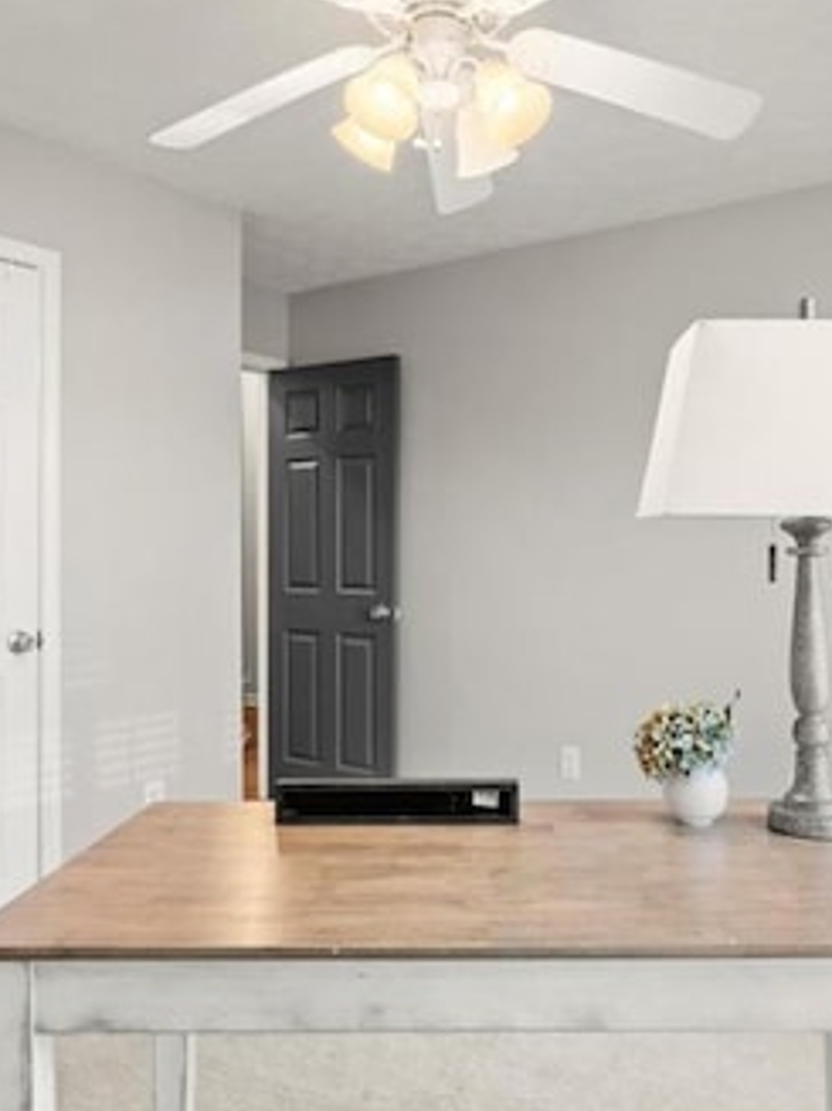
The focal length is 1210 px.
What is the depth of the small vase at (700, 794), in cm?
171.0
